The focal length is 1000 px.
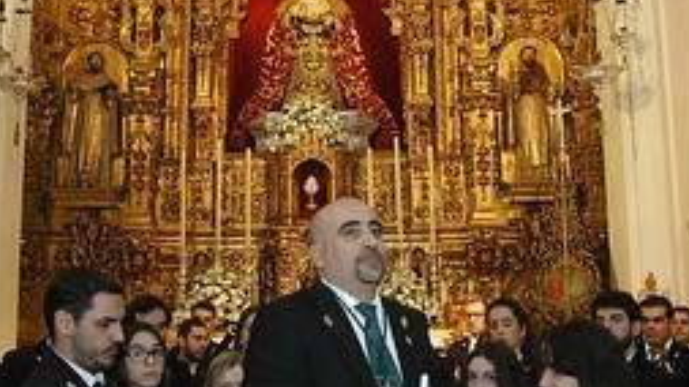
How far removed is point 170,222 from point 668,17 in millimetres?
5731

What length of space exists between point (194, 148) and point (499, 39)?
380 centimetres

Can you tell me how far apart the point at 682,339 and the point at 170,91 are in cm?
676

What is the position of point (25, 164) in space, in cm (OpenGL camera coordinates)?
(-347, 31, -1074)

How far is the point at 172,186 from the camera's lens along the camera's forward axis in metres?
11.5

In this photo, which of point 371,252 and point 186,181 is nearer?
point 371,252

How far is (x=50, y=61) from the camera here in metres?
11.2

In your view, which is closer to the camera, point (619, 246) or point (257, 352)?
point (257, 352)

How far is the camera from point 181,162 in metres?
11.6

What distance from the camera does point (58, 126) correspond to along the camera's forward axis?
1126cm

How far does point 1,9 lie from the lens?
9501 millimetres

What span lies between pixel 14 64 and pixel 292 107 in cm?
340

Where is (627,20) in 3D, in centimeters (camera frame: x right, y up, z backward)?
(271, 165, -971)

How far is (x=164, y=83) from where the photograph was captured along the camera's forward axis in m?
11.8

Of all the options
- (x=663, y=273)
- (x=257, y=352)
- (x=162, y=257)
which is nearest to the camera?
(x=257, y=352)

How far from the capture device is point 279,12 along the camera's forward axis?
12958 millimetres

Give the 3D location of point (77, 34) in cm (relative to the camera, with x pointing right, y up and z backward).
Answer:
(-314, 187, -1165)

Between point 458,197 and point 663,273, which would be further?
point 458,197

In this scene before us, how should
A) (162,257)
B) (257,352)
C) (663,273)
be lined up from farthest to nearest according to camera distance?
(162,257) > (663,273) > (257,352)

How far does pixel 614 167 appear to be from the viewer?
10.2 metres

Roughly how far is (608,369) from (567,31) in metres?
8.71

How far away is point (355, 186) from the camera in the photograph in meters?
11.7

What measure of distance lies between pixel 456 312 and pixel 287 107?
3158 millimetres
